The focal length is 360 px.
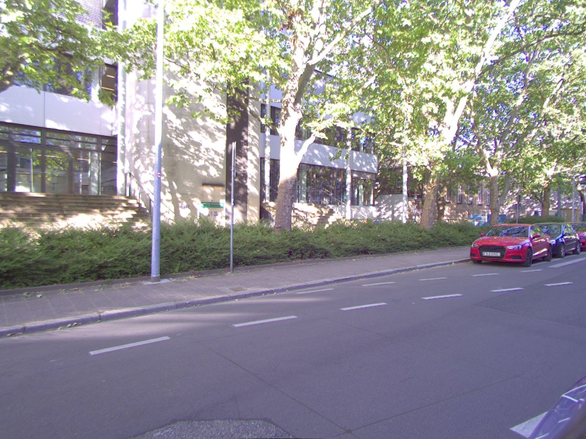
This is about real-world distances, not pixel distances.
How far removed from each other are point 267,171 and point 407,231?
906 centimetres

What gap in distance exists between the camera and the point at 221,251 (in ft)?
31.1

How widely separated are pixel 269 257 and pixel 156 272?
3421mm

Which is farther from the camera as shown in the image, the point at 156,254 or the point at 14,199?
the point at 14,199

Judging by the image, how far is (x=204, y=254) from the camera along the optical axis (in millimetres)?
9119

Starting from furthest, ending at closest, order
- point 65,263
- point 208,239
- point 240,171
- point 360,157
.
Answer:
point 360,157
point 240,171
point 208,239
point 65,263

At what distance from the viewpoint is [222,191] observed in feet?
60.1

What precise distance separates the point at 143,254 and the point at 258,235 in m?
3.43

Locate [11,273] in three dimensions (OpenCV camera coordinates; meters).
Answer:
(-5.09, 0.94, 6.43)

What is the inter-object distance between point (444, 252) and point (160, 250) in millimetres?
11222

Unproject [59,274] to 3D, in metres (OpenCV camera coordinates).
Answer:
(-4.61, 1.04, 7.04)

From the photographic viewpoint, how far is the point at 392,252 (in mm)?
14162

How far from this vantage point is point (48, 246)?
304 inches

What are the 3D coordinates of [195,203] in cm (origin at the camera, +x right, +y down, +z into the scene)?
(-471, -75, 1734)

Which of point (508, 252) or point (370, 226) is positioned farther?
point (370, 226)

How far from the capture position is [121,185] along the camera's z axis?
1601cm

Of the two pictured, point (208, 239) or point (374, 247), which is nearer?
point (208, 239)

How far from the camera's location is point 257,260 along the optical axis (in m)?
10.1

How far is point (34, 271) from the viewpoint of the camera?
6.71m

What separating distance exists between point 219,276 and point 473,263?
350 inches

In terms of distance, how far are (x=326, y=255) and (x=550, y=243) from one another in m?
8.76

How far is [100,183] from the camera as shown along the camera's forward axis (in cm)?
1973

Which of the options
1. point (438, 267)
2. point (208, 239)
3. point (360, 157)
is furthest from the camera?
point (360, 157)
